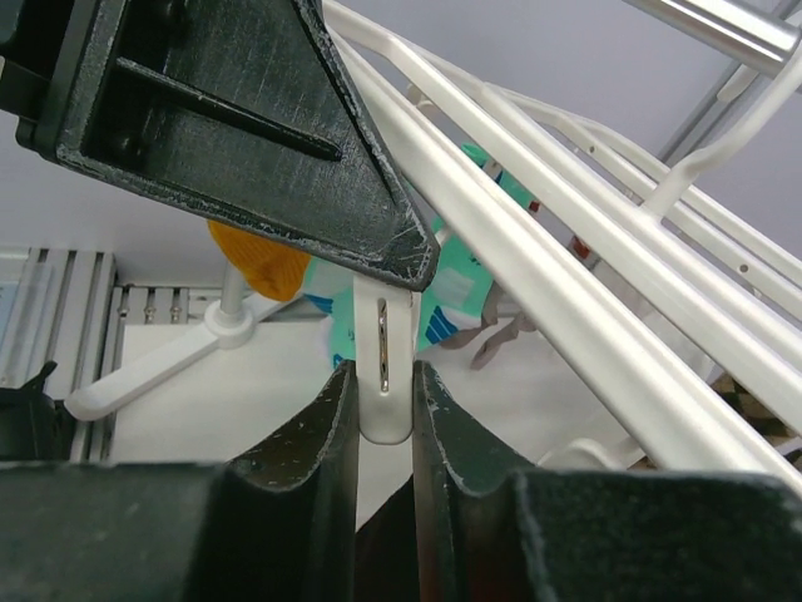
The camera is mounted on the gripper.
max dimension of the white clip:
1.7 inches
the white clip real width:
0.6 inches
